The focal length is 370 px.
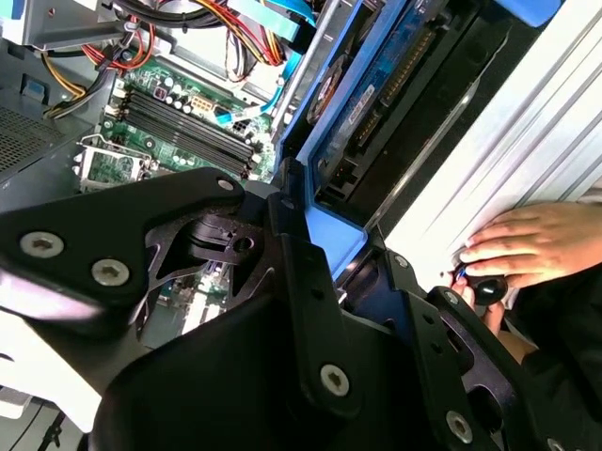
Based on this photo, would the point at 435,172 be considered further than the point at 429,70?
Yes

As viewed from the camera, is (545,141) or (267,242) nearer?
(267,242)

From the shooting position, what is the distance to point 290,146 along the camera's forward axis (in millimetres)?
199

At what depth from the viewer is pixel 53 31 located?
0.762 ft

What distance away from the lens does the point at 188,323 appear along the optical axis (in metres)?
0.441

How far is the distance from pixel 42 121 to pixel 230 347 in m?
0.384

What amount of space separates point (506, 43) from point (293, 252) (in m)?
0.187

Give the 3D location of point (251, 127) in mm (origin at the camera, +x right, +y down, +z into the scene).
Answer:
(-49, -98, 379)

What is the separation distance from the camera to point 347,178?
13.7cm

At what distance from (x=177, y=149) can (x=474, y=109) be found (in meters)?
0.291

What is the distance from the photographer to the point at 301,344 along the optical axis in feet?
0.225

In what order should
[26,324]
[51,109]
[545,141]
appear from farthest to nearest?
1. [545,141]
2. [51,109]
3. [26,324]

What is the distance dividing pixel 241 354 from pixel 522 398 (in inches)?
2.80

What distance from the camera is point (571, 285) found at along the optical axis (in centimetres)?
67.3

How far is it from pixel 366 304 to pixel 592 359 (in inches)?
27.12

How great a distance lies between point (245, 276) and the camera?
0.372 ft

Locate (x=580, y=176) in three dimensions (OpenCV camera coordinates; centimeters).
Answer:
(32.5, -5.5, 42.6)

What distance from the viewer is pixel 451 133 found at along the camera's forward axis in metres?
0.223

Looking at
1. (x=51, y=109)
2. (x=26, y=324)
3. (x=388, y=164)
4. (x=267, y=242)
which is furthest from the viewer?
(x=51, y=109)

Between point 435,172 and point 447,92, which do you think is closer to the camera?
point 447,92

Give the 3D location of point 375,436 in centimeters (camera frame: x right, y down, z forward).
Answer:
(1.4, 3.8, 6.7)

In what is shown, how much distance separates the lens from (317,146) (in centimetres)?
15.7

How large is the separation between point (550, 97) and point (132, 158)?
44.1cm
